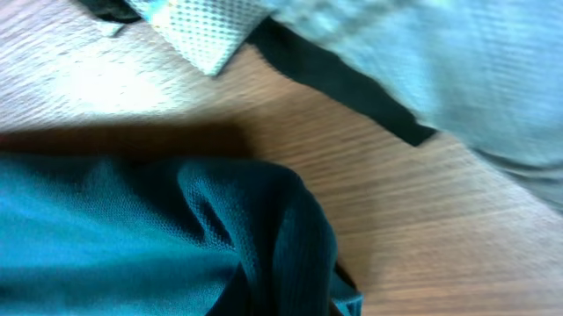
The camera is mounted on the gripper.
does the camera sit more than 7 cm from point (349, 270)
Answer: Yes.
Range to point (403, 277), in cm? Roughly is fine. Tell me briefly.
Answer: In camera coordinates, point (403, 277) has a depth of 16 cm.
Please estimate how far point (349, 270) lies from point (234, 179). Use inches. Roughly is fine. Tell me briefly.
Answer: As the crow flies, point (349, 270) to point (234, 179) is 4 in.
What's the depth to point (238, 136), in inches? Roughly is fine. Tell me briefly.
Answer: The estimated depth of point (238, 136) from the camera is 5 in.
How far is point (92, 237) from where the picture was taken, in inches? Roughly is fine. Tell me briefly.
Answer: Measured from the camera, point (92, 237) is 6 in away.
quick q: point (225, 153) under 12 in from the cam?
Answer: Yes.
